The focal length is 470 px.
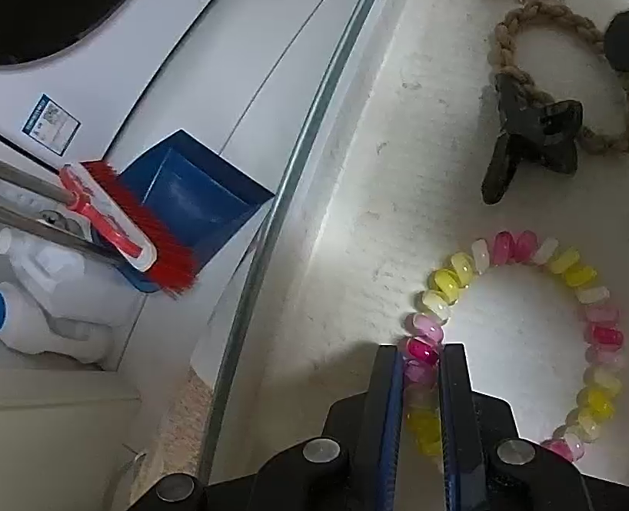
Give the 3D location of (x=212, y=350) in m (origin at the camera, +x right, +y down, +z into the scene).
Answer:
(-0.036, 0.032, 0.158)

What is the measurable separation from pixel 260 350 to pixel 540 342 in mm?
78

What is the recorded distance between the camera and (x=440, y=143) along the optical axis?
0.459 feet

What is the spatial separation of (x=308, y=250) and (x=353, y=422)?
0.059 m

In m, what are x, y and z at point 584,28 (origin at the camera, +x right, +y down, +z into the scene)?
(0.091, -0.081, 0.133)

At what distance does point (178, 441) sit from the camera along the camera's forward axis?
5.98 inches

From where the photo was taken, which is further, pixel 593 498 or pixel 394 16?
pixel 394 16

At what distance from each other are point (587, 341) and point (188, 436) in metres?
0.131

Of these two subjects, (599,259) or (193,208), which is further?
(193,208)

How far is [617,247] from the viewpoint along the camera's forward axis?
121mm

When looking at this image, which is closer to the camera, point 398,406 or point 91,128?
point 398,406

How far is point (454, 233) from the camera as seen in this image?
0.133 metres

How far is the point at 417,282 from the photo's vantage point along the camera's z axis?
13.3cm

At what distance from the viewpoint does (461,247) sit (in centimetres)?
13.2

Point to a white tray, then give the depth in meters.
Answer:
[342,81], 0.121 meters

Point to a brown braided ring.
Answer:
(534, 16)

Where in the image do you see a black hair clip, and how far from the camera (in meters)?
(527,143), 0.119 meters

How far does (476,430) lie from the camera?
83 mm

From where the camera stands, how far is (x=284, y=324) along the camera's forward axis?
139 mm

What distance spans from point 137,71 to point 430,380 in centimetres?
83.3
